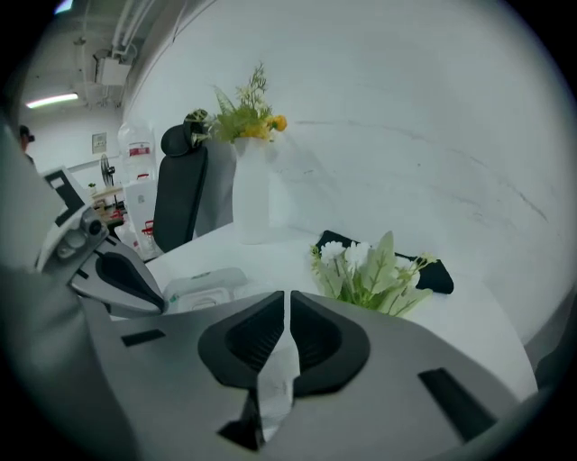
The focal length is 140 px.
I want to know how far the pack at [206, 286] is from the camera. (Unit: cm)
That's 15.4 cm.
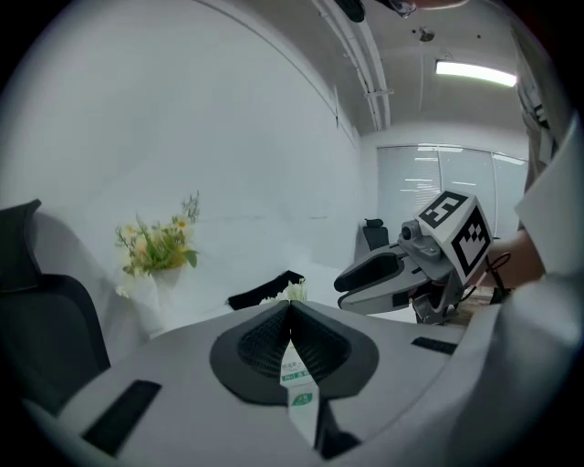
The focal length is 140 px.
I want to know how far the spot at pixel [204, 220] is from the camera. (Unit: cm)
That's 36.8 cm.
